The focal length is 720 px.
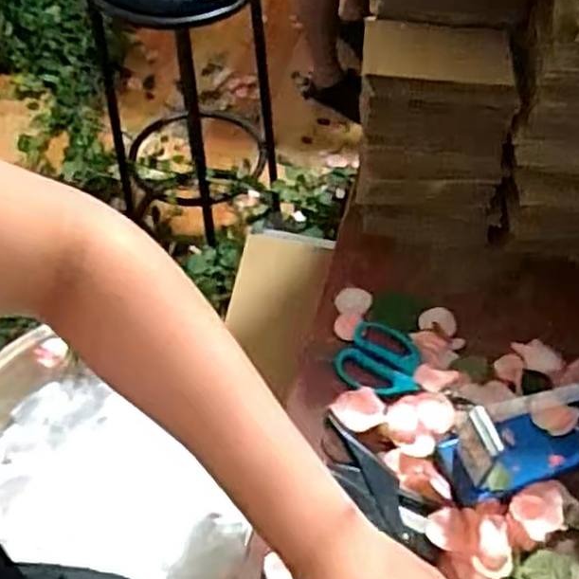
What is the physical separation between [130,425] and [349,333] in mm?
680

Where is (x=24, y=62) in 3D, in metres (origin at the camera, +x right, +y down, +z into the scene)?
(-0.778, -0.676, 2.191)

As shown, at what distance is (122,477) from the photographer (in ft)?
4.210

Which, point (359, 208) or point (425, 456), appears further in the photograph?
point (359, 208)

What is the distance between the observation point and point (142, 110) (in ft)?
7.226

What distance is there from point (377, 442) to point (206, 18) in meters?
0.889

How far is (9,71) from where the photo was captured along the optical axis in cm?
221.7

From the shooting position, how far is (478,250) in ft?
2.672

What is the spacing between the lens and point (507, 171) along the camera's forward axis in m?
0.729

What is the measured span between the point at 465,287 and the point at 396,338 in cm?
14.4

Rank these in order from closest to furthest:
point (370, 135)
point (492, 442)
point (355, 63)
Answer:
point (492, 442) < point (370, 135) < point (355, 63)

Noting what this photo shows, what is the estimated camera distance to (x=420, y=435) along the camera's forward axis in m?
0.686

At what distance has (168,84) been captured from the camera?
2.126 meters

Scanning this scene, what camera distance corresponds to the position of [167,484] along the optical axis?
1.287 m

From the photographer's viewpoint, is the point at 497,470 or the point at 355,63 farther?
the point at 355,63

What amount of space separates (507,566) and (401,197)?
382mm

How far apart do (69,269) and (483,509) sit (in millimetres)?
415

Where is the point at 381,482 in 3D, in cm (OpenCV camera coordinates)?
(8.4, 17.2, 65.6)

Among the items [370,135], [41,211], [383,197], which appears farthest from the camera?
[383,197]

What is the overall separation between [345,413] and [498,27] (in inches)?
16.19

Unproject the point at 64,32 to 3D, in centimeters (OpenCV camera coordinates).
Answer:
(-64.9, -75.1, 214.1)

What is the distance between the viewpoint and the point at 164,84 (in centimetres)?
213.6
